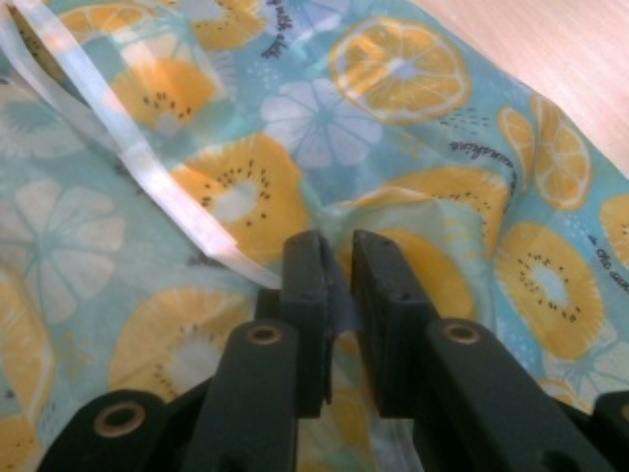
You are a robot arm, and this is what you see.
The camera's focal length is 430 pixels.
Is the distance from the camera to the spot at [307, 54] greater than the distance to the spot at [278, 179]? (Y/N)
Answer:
Y
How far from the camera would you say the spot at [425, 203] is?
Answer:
121 millimeters
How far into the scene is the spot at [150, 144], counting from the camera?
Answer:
119 millimeters
